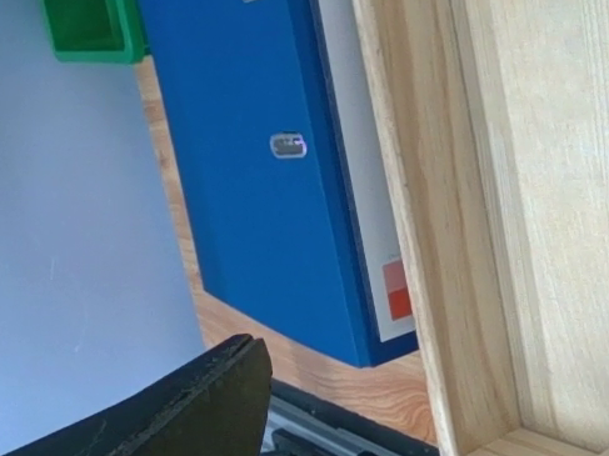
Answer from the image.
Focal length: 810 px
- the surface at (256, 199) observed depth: 49.2cm.
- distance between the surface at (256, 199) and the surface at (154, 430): 39.2cm.
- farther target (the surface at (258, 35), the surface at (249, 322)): The surface at (249, 322).
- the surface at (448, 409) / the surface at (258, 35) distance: 21.5cm.
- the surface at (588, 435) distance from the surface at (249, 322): 43.4cm.
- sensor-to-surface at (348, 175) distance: 40.1cm.
